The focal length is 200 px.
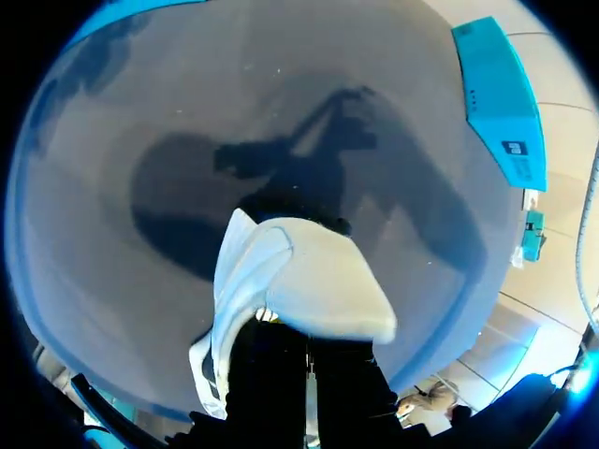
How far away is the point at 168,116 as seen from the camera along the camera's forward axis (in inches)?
4.17

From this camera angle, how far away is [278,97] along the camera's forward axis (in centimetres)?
13.3

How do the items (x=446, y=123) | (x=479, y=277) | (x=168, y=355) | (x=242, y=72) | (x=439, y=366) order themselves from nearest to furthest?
(x=242, y=72), (x=168, y=355), (x=446, y=123), (x=479, y=277), (x=439, y=366)

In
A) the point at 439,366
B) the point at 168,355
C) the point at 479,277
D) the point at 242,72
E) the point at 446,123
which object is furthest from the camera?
the point at 439,366

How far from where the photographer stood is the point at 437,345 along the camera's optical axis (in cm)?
35.0

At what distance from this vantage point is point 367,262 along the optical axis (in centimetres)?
19.9

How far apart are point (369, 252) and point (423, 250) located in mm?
93

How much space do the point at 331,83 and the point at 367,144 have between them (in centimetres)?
6.8

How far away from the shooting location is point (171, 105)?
104mm

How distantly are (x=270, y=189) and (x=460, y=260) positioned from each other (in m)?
0.34

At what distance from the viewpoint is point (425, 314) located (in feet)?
0.90

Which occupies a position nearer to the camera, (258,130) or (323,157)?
(258,130)

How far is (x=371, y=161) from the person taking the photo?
173mm

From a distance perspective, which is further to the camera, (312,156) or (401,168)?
(401,168)

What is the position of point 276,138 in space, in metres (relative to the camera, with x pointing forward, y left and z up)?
(0.142, 0.028, 0.072)

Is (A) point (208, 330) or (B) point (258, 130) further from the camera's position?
(A) point (208, 330)

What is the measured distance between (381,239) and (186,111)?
21.9cm

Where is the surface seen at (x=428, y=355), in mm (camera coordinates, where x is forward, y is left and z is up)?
(347, -281, -307)

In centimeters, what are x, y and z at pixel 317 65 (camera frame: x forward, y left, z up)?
(13.4, -0.5, 15.2)

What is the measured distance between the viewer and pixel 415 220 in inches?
8.28

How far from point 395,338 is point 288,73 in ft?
1.20

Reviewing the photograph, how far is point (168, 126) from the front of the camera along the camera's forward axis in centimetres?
10.9

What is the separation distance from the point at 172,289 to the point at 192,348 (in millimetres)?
72
